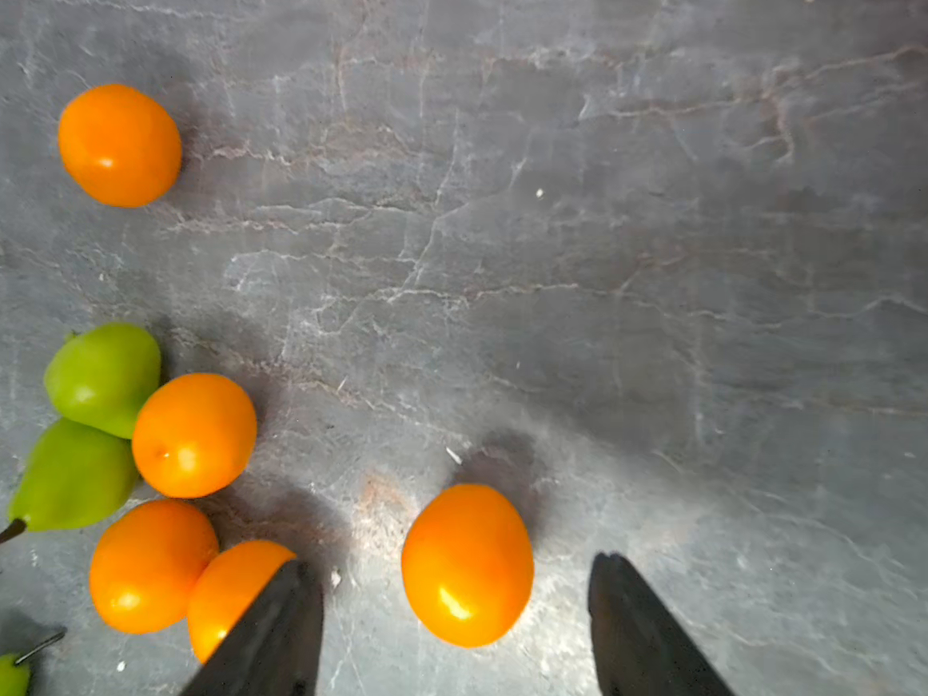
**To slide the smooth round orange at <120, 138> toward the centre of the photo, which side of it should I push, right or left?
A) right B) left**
B) left

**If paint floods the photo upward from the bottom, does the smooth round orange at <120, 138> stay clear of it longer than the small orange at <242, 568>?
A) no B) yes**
B) yes

